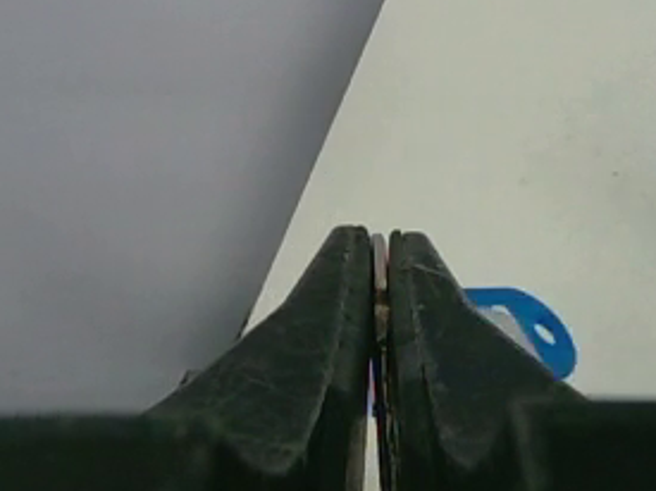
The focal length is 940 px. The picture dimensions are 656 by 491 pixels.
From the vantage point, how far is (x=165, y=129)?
77.2 centimetres

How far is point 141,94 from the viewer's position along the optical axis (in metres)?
0.75

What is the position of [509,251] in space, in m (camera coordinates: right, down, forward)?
(0.119, 0.003, 0.616)

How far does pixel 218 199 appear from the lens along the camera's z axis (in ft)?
2.70

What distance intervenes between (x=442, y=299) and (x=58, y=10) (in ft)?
2.11

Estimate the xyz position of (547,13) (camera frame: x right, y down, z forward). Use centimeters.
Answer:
(15.4, -16.2, 63.5)

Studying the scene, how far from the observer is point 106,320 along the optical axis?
0.81 meters

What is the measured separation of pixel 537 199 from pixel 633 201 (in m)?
0.07

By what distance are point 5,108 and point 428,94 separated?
313 mm

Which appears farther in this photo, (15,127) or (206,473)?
(15,127)

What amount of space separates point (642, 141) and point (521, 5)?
160 mm

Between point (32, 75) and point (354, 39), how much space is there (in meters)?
0.28

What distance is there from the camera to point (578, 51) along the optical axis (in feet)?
1.99

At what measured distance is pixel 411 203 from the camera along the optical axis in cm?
69.9

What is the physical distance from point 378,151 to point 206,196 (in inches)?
6.41

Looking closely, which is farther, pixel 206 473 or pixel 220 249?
pixel 220 249

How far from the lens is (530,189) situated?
24.11 inches

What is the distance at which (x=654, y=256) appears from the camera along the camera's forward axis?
530 millimetres

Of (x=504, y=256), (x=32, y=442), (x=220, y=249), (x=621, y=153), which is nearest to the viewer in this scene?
(x=32, y=442)

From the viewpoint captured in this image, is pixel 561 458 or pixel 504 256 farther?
pixel 504 256

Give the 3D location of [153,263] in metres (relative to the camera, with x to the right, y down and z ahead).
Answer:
(-0.145, 0.013, 0.811)

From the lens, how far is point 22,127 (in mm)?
709

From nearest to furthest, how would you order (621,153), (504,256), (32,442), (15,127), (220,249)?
(32,442) < (621,153) < (504,256) < (15,127) < (220,249)
